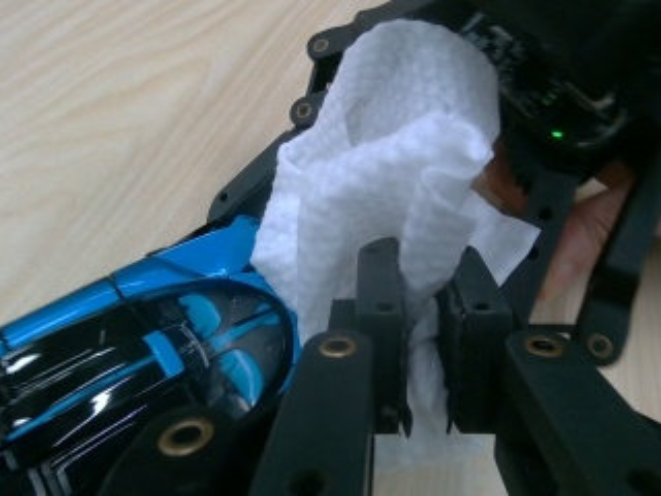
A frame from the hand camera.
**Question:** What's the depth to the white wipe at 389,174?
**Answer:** 3.3 inches.

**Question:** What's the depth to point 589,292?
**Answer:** 3.9 inches.

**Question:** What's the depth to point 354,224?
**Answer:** 3.6 inches.

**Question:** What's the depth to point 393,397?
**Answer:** 2.9 inches.

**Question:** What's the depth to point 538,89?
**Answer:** 4.2 inches.

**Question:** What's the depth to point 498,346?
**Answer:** 2.8 inches.

